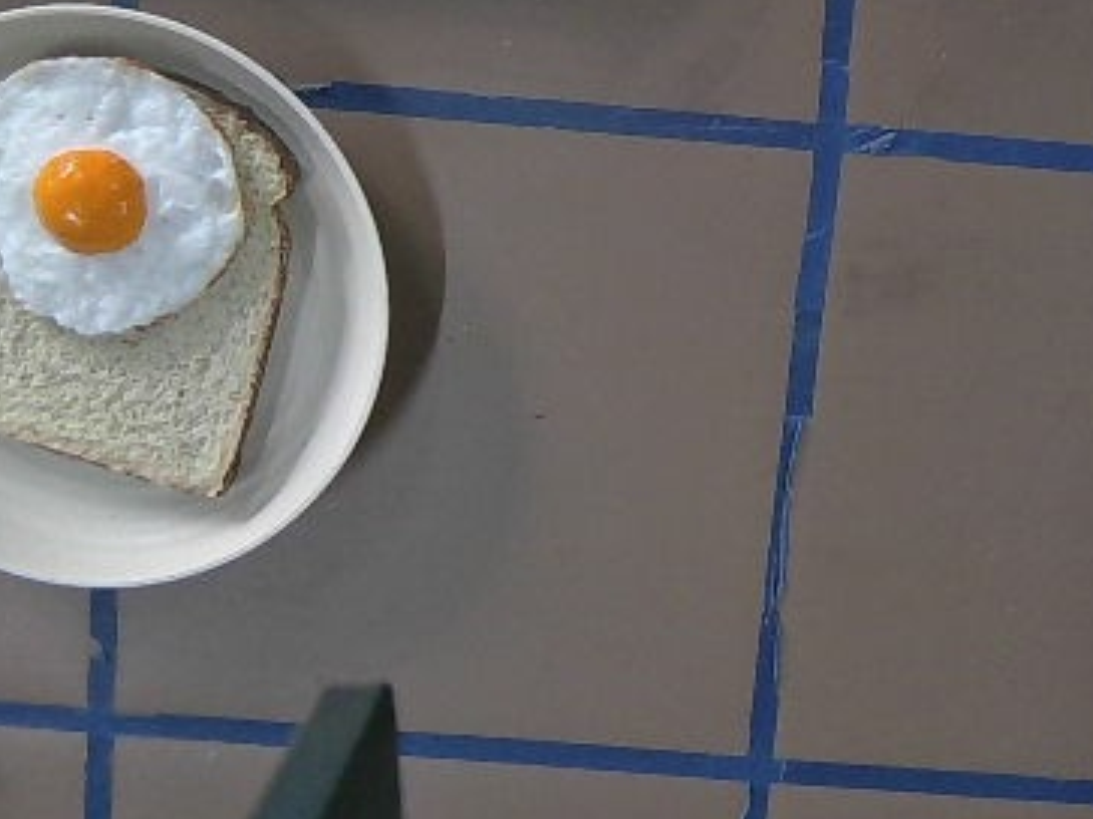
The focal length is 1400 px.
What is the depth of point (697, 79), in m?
0.486
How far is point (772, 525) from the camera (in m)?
0.509
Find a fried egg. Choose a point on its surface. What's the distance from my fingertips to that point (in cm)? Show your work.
Where the fingertips would meet: pixel (813, 706), depth ≈ 16.0 cm
Fried egg: pixel (97, 173), depth ≈ 45.2 cm
Forward = object depth - fingertip depth = 45.2 - 16.0 = 29.2 cm
Right of the fingertips ≈ -21.0 cm
Down from the fingertips ≈ -6.7 cm
Total distance = √(forward² + right² + down²) = √(29.2² + (-21.0)² + (-6.7)²) = 36.6 cm
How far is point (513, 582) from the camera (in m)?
0.511
